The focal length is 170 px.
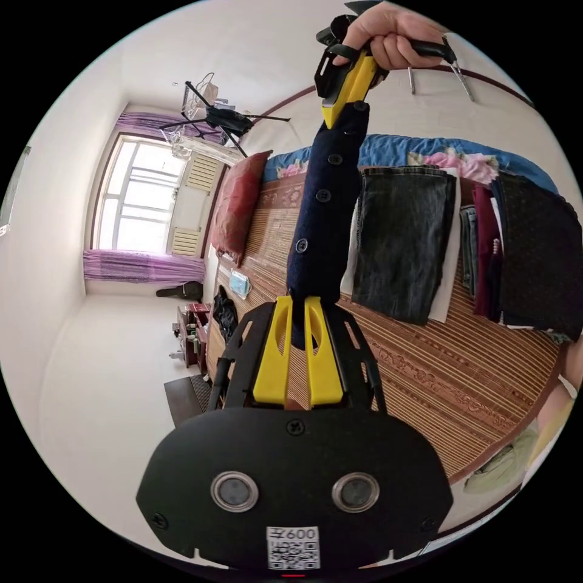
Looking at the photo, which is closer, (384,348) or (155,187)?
(384,348)

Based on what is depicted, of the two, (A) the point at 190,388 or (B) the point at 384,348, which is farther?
(A) the point at 190,388

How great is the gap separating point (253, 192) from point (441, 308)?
1.092 m

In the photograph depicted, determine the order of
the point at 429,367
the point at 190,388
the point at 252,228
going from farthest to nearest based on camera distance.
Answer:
the point at 190,388 > the point at 252,228 > the point at 429,367

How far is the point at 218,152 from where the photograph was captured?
2019 millimetres

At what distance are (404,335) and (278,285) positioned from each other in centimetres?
57.4

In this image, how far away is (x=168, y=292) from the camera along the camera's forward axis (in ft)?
12.095

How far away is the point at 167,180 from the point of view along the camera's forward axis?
107.14 inches

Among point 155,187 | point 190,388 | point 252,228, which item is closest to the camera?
point 252,228

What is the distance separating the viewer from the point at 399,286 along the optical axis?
378 millimetres

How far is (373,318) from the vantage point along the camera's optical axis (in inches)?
18.76

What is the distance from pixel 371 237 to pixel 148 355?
332.2 cm

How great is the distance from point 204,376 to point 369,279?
2366 mm

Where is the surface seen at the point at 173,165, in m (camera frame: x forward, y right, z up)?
(2.622, -2.698, 2.948)

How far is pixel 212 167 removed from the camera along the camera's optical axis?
309.5 cm

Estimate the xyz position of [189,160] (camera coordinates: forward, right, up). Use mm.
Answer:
(2645, -2293, 2977)

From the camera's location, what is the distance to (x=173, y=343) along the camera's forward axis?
260.8 centimetres

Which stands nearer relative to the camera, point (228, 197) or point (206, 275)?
point (228, 197)

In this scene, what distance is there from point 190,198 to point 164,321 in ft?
9.150

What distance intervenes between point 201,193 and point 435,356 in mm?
4589

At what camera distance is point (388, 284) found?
39.8 centimetres

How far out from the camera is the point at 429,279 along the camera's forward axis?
32.6 cm

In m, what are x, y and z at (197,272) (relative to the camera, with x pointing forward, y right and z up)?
(3.837, -2.380, 0.578)
